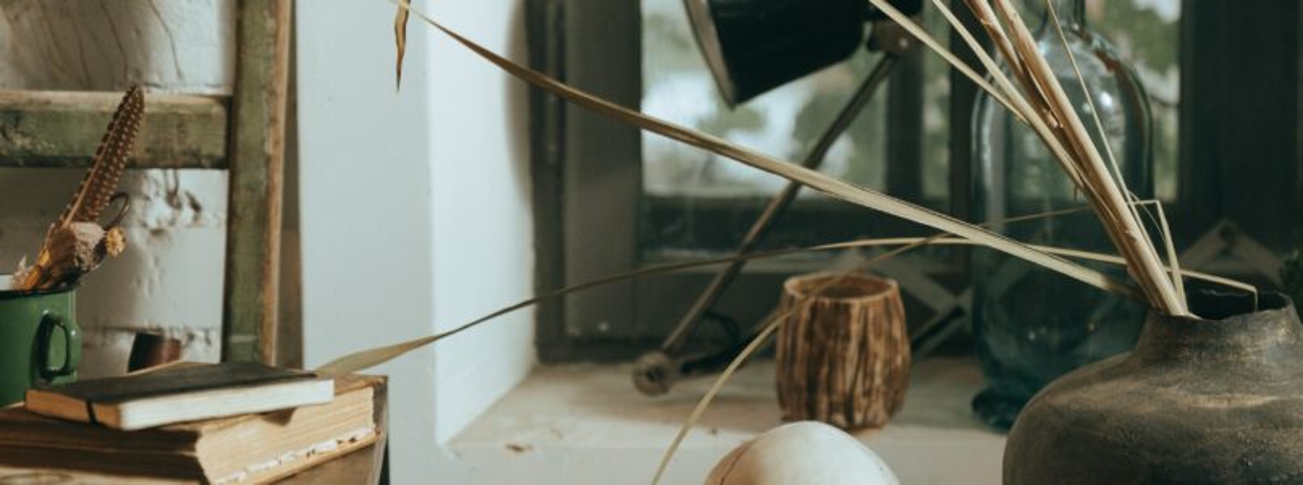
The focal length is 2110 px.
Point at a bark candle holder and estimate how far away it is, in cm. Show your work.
Location: (843, 351)
Edges: (839, 275), (846, 429)
Span in the image = sqrt((846 - 839)**2 + (429 - 275)**2) = 154 px
True span ~ 12.2 cm
Distance = focal length * true span / span in the image = 2110 * 12.2 / 154 = 167.2 cm
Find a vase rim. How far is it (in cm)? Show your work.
Location: (1234, 304)
Edges: (1172, 317), (1292, 301)
Span in the image = sqrt((1292 - 1172)**2 + (317 - 301)**2) = 121 px
True span ~ 7.6 cm
Distance = focal length * true span / span in the image = 2110 * 7.6 / 121 = 132.5 cm
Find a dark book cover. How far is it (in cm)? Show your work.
Location: (175, 382)
Edges: (36, 388), (311, 372)
Span in the image = sqrt((311 - 36)**2 + (388 - 372)**2) = 275 px
True span ~ 16.9 cm
Distance = focal length * true span / span in the image = 2110 * 16.9 / 275 = 129.7 cm
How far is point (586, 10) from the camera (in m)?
1.90
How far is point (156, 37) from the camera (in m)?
1.65
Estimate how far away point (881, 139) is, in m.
1.92
